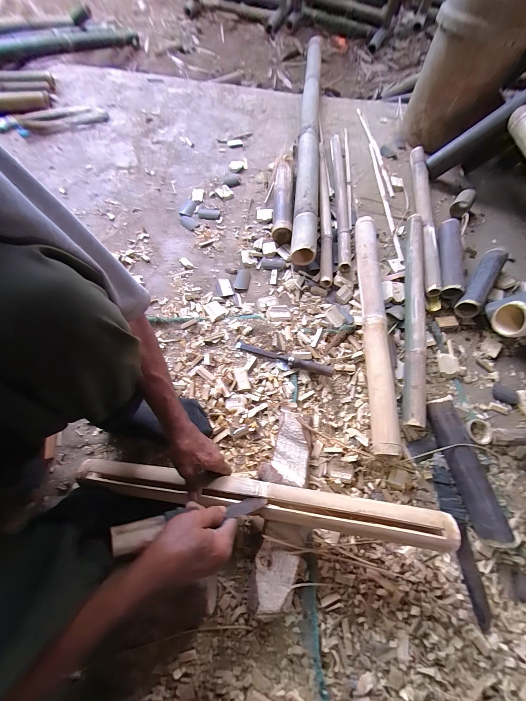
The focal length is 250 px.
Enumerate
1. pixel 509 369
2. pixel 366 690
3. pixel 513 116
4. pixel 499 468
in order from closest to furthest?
pixel 366 690 < pixel 499 468 < pixel 509 369 < pixel 513 116

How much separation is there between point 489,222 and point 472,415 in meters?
0.677

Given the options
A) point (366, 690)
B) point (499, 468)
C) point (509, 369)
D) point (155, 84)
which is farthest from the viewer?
point (155, 84)

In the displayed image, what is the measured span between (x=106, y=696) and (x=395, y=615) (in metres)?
0.482

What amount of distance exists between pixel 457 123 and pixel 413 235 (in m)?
0.523

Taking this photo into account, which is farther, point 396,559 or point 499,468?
point 499,468

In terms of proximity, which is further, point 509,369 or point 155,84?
point 155,84

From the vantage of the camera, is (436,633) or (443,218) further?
(443,218)

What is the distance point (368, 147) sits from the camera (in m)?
0.980

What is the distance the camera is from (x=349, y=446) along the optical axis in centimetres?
52.9

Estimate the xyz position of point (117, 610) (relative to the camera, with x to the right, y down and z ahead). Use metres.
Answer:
(-0.149, 0.266, 0.244)

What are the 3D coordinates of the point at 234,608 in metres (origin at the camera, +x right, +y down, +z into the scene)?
(-0.051, 0.457, 0.426)

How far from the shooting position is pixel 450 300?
69.9cm

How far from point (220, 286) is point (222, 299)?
0.047 meters

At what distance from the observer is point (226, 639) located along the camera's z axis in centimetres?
41.2

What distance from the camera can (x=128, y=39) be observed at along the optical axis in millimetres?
1540

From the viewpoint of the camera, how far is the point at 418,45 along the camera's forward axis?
1753mm

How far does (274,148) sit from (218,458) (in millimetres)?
1111

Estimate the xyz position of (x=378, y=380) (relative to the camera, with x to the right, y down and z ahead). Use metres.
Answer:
(0.253, 0.068, 0.548)

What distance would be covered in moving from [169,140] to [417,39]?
2.022 metres

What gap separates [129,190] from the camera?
2.752ft

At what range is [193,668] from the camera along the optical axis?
0.392m

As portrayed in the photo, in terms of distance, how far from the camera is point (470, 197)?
0.828 m
